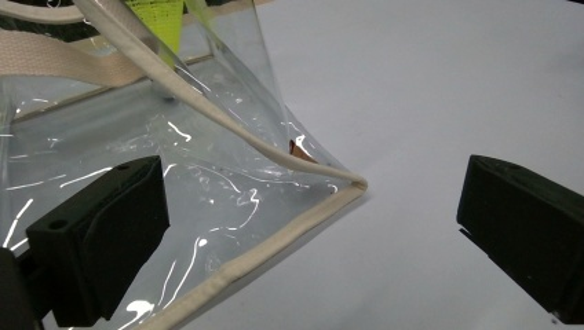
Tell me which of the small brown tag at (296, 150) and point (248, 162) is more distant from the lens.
Point (248, 162)

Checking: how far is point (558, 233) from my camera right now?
6.3 centimeters

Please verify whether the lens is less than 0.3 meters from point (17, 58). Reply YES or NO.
YES

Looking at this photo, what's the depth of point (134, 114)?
26.0 centimeters

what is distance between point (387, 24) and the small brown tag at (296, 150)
30.5 centimeters

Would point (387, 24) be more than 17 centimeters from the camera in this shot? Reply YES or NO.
YES

